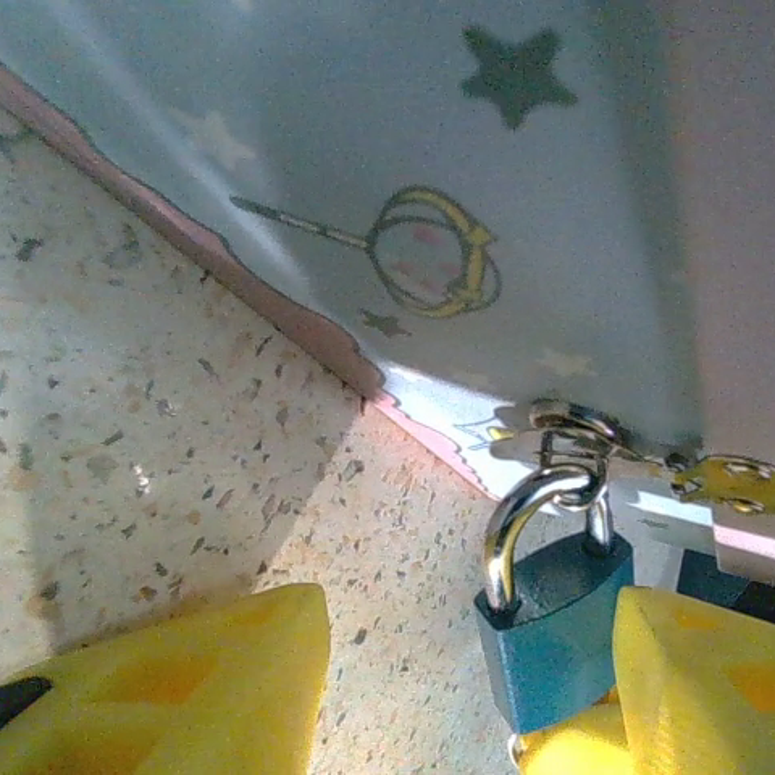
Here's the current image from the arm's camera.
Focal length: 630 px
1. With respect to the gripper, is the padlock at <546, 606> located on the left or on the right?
Right, judging by the image.
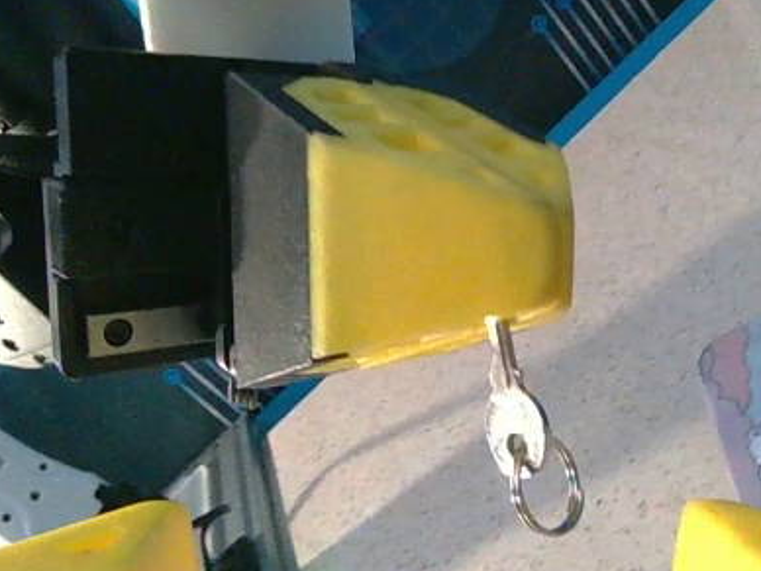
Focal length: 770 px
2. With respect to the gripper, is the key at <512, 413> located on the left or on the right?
Right, judging by the image.
